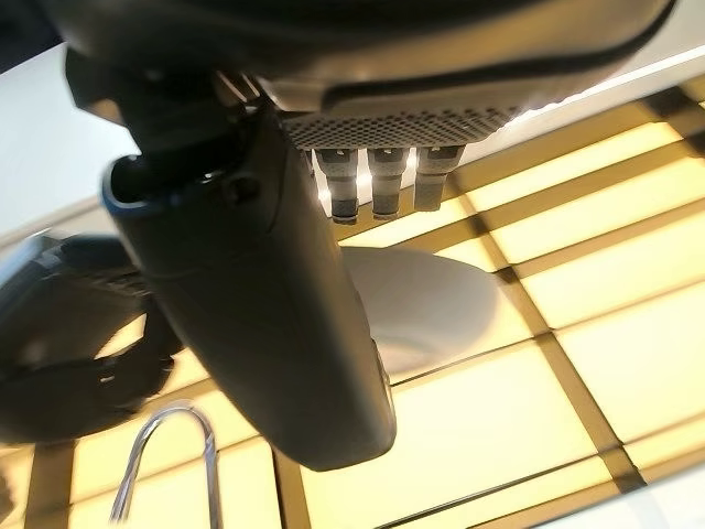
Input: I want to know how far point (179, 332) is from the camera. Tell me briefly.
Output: Looks like 8.8 cm.
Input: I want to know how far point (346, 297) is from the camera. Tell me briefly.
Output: Looks like 10.0 cm.
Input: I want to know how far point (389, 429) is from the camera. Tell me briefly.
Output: Looks like 12.4 cm.
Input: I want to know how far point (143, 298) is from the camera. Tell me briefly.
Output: Looks like 20.6 cm.
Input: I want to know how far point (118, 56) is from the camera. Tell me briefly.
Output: Looks like 4.9 cm.
